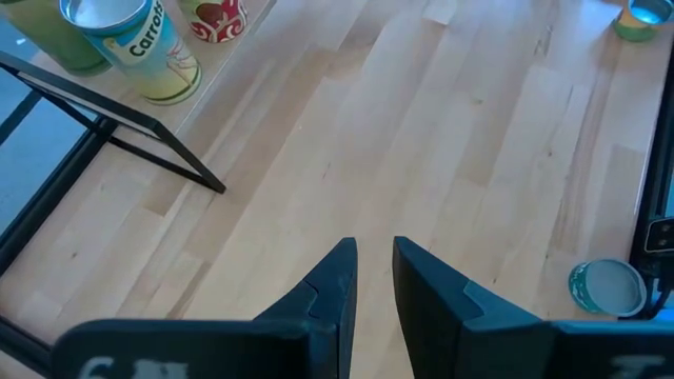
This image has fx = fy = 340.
<question>If a grasp were aimed at the exact centre of this view, on which side of the gripper would the teal can at [607, 287] be, right or left?</question>
<answer>right</answer>
<question>If the camera pans steadily, which direction, right or left, makes the teal can at [607, 287] drop out of view soonest?</question>
<answer>left</answer>
